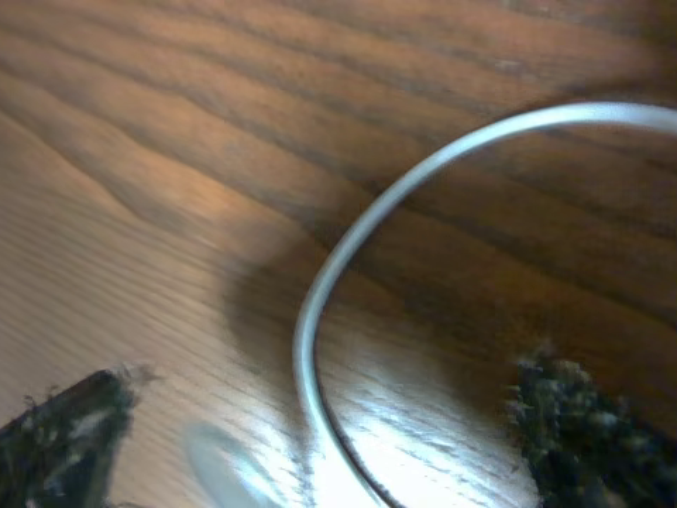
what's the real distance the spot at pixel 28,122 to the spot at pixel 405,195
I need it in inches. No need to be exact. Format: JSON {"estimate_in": 5}
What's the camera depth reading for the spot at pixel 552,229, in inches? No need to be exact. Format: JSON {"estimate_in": 4}
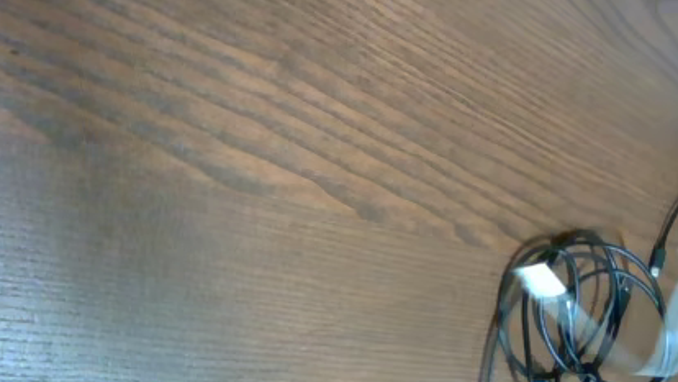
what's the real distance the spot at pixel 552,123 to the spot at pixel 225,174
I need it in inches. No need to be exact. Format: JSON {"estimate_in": 10}
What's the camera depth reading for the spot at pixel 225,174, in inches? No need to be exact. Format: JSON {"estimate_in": 11}
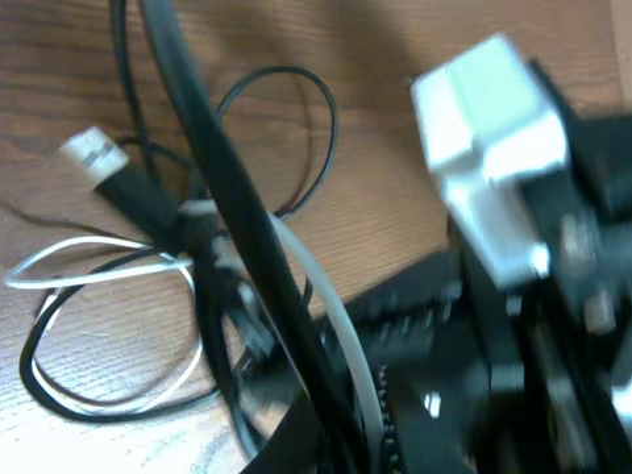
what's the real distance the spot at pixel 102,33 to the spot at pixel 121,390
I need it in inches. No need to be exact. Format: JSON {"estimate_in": 9}
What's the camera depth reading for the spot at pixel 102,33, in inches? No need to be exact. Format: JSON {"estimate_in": 11}
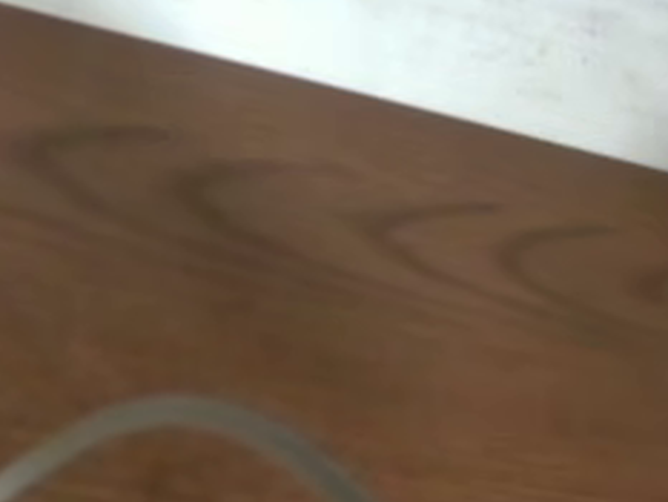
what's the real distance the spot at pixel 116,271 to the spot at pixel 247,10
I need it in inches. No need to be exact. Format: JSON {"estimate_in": 7}
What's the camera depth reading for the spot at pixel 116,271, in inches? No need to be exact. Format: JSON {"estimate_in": 21}
